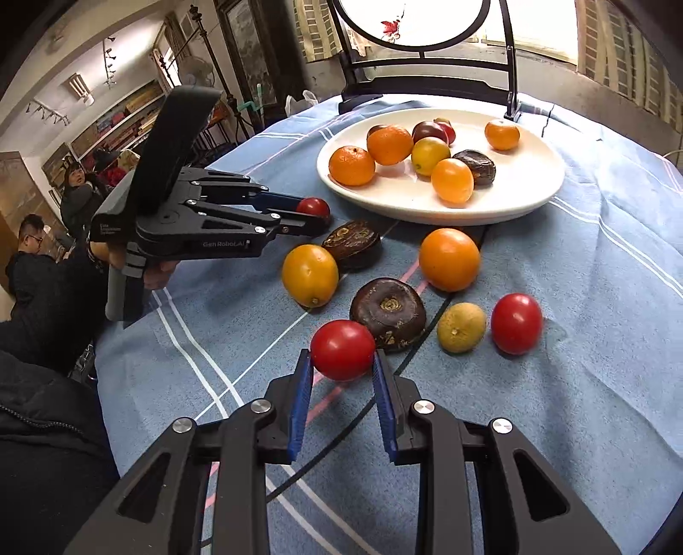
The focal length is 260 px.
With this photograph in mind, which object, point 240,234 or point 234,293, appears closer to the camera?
point 240,234

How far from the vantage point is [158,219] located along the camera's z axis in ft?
0.40

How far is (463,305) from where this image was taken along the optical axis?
0.411ft

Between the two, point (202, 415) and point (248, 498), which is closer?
point (248, 498)

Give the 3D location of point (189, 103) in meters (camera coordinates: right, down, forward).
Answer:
(-0.078, -0.095, 0.091)

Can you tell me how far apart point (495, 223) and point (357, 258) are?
0.365 feet

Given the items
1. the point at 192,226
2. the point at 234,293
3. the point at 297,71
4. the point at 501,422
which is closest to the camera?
the point at 501,422

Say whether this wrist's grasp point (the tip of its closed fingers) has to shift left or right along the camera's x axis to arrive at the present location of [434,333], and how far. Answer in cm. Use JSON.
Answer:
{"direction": "right", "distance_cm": 5.1}

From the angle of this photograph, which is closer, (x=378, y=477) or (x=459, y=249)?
(x=378, y=477)

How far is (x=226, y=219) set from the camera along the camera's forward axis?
14.8 cm

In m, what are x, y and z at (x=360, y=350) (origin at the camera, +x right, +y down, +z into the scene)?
(0.007, 0.026, 0.111)

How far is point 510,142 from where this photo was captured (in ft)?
0.70

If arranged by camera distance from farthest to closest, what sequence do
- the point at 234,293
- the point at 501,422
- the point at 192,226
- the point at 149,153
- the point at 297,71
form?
1. the point at 297,71
2. the point at 234,293
3. the point at 192,226
4. the point at 149,153
5. the point at 501,422

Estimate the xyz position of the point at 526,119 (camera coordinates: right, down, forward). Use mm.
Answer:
(331, -309, 310)

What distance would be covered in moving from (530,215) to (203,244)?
0.805 ft

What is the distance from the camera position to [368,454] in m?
0.11

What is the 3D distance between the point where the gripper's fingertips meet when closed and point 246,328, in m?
0.08

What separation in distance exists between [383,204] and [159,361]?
0.21m

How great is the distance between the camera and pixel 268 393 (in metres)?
0.09

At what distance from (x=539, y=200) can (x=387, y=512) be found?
0.687 feet

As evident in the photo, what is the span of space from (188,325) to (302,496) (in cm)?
15.7

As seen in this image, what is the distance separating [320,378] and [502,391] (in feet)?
0.33

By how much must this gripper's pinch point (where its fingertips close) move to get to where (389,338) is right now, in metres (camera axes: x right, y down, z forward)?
(0.022, -0.012, 0.002)

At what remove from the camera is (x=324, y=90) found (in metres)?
1.27

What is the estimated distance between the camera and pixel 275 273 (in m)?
0.20

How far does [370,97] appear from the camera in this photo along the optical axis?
0.50 metres

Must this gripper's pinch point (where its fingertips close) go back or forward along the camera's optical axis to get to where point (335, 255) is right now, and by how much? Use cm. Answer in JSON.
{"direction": "forward", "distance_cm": 4.6}
